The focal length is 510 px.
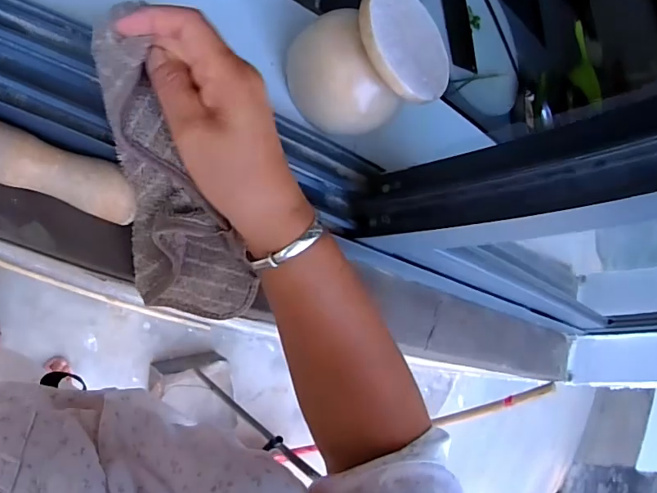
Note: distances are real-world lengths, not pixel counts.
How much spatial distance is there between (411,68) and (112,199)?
0.223m

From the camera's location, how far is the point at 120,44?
9.84 inches

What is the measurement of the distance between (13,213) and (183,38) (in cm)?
16.5

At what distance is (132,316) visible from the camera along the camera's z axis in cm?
135.1

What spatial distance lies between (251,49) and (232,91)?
148mm

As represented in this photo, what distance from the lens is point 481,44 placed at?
100.4cm

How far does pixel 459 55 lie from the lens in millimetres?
936

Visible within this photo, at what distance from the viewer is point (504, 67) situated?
3.475ft

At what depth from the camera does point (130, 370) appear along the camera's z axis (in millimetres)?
1359

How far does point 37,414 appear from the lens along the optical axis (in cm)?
28.5

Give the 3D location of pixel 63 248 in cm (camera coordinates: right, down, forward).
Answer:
(-17.7, 0.5, 30.8)

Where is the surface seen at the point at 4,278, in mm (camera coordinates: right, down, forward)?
(-796, 109, 1081)

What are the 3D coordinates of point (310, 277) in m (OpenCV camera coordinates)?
(-0.010, 0.017, 0.295)

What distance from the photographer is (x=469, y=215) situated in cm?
33.9

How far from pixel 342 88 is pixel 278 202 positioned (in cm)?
14.0

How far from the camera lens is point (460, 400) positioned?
2.751 meters
